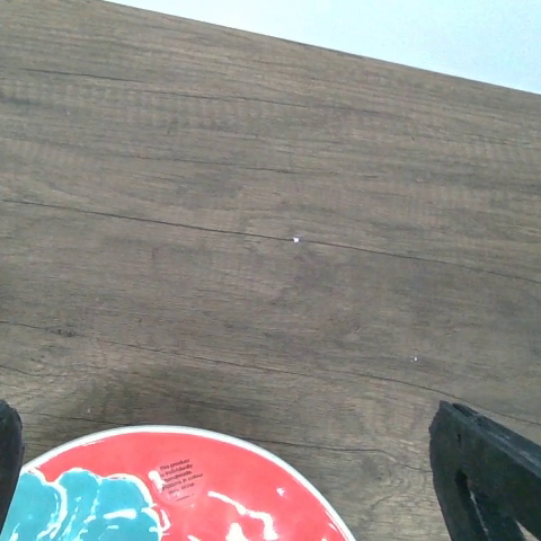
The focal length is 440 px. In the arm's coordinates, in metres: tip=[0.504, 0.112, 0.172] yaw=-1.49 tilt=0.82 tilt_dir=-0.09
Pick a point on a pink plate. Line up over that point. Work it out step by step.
Pink plate: pixel (136, 484)
Spot straight below the gripper: (181, 434)
Gap right in the image ≈ -0.019 m
Gap up in the image ≈ -0.022 m
Image right, in the arm's axes = (cos(yaw), sin(yaw)) = (cos(-1.49), sin(-1.49)) = (0.081, -0.997)
Image up, in the arm's axes = (-sin(yaw), cos(yaw)) = (0.997, 0.081)
Move = gap right * image right + gap up * image up = -0.019 * (0.081, -0.997) + (-0.022) * (0.997, 0.081) = (-0.023, 0.017) m
Goal = tip + move = (0.504, 0.112) + (-0.023, 0.017) = (0.481, 0.129) m
Distance to move = sqrt((-0.023)^2 + 0.017^2) = 0.029 m
Lined up before the move (within 0.02 m)? 0.029 >= 0.02, so no
